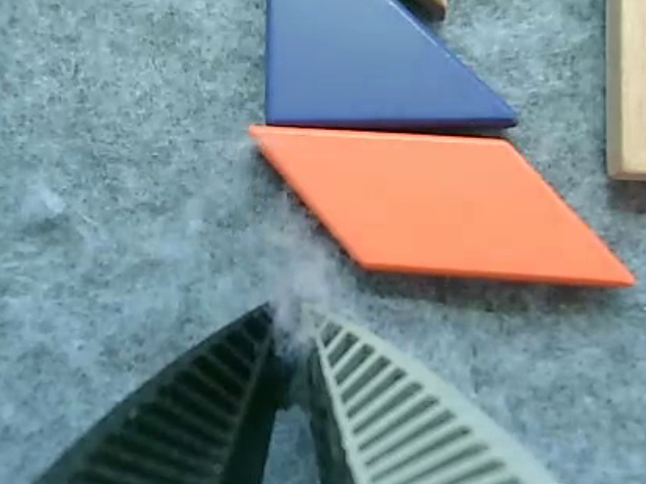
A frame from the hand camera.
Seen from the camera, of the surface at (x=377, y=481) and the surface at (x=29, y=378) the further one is the surface at (x=29, y=378).
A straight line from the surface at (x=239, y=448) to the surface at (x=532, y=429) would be 6 cm long.
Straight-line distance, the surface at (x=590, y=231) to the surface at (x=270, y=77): 6 cm.
